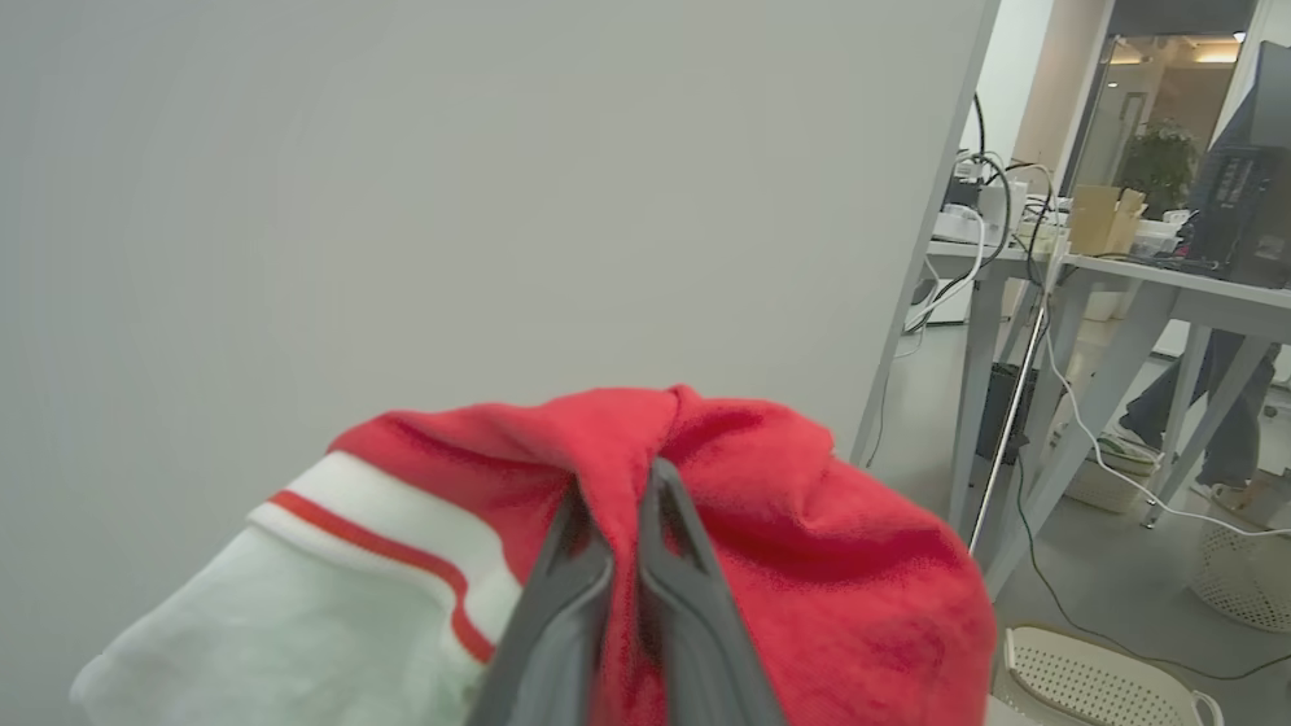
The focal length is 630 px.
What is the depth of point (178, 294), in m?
0.380
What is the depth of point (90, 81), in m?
0.321
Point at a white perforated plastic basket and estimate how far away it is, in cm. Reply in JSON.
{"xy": [1265, 578], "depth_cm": 157.2}
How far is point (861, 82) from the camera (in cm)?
56.9
